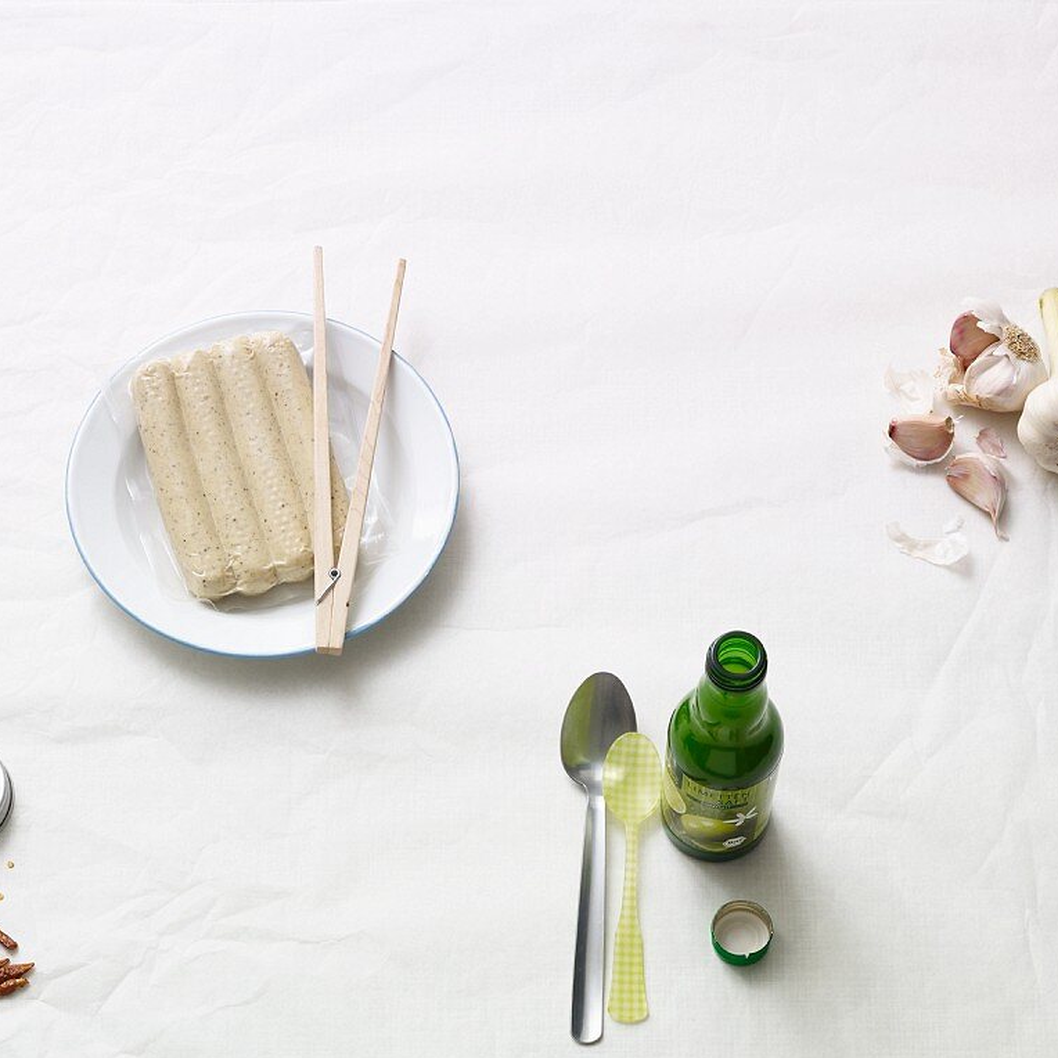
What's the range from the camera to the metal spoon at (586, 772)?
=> approx. 44.1 in
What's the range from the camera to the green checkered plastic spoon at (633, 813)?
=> approx. 43.8 in
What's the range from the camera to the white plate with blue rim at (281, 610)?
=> approx. 46.0 in
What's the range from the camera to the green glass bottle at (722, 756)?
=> approx. 40.4 in
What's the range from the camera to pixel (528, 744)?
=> approx. 44.8 in
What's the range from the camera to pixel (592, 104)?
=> approx. 53.3 in
